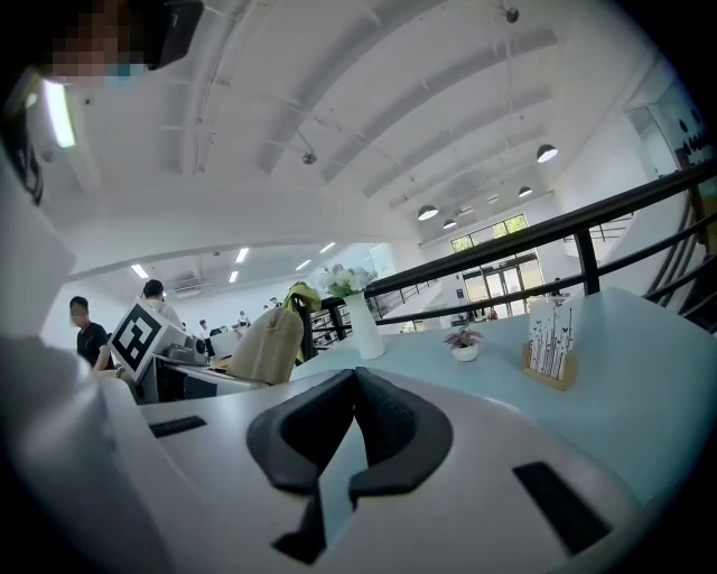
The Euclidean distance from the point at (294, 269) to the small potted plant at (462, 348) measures 5918 millimetres.
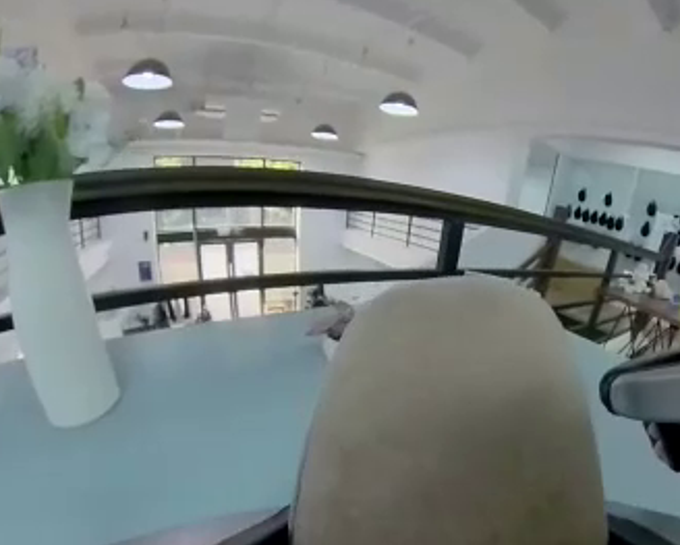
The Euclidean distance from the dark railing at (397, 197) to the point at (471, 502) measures 762 millimetres.
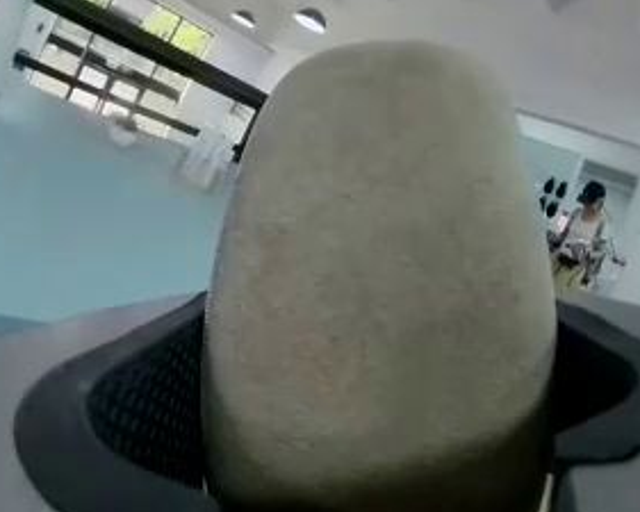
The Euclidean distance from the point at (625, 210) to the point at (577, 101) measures 2184 millimetres.
